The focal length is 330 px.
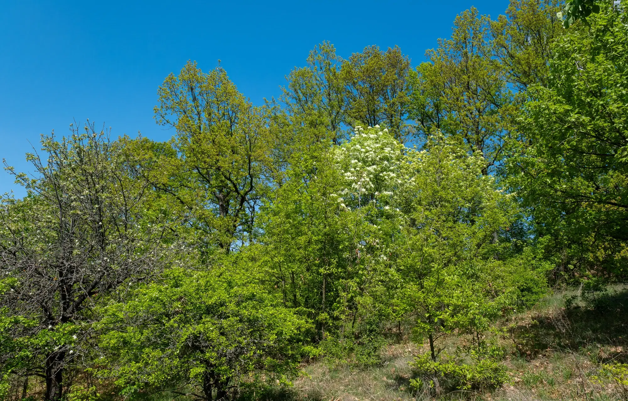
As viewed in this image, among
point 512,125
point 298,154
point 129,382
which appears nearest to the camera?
point 129,382

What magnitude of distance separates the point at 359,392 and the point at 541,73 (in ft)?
67.0

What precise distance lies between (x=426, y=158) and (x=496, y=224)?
4685 millimetres

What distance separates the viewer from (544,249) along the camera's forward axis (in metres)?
15.5

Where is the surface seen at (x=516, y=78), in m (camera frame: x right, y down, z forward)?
(13.22, -7.99, 21.56)

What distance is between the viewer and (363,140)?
2095cm

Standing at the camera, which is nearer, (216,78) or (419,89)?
(216,78)

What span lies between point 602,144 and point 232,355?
10462 millimetres

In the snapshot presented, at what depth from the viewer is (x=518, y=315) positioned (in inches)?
531

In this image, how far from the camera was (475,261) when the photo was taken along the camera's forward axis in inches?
453

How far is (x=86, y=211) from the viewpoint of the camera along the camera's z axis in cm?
1040

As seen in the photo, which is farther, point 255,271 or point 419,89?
point 419,89

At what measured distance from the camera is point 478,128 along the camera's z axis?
864 inches

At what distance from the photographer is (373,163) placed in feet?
66.7

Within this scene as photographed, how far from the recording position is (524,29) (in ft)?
70.2

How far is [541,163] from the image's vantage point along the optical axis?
31.7 ft

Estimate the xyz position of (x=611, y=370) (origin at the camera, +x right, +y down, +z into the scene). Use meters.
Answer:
(6.44, 3.68, 7.17)

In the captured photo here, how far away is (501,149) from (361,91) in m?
12.1

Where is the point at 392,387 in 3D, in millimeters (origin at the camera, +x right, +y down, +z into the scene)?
(2316, 5515, 9773)

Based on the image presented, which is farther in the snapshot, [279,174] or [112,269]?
[279,174]

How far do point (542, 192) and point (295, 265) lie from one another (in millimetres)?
8371

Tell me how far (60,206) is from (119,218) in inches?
87.4

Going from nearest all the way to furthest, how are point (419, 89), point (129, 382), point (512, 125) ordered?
point (129, 382) → point (512, 125) → point (419, 89)
